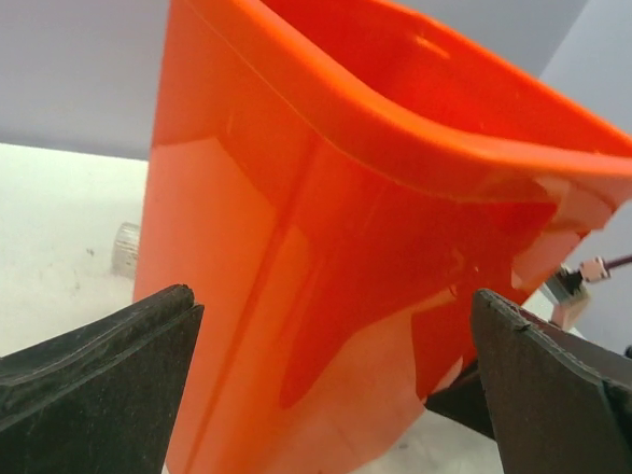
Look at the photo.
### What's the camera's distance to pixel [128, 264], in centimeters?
about 56.6 centimetres

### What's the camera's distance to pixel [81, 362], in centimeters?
about 8.9 centimetres

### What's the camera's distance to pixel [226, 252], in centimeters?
about 25.1 centimetres

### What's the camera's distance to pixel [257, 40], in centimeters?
about 18.4 centimetres

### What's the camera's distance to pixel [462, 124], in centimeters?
about 43.3 centimetres

